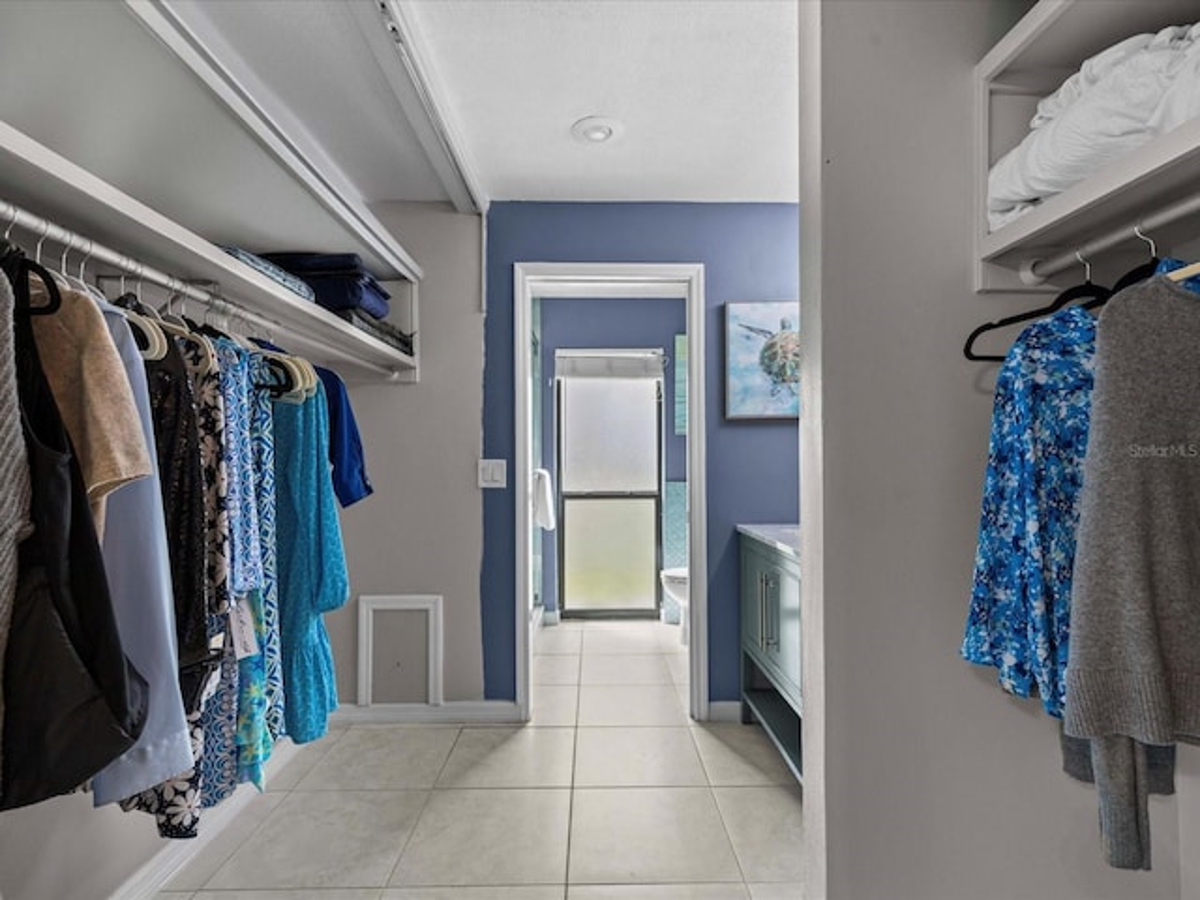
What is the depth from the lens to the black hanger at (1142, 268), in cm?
96.1
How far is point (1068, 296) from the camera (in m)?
1.071
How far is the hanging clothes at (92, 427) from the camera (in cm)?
86.5
